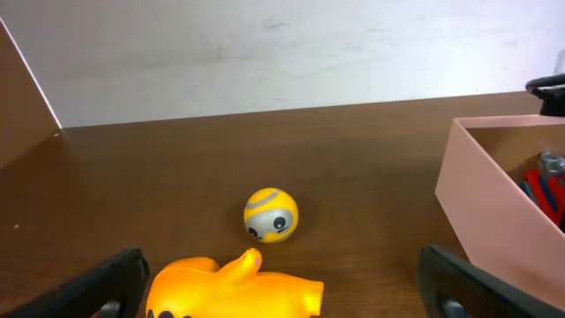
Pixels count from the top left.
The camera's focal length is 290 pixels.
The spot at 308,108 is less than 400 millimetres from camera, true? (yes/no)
no
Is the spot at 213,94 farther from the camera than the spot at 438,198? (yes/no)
yes
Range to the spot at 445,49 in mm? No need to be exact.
550 millimetres or so.
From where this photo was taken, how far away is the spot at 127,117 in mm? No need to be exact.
Approximately 643 millimetres.
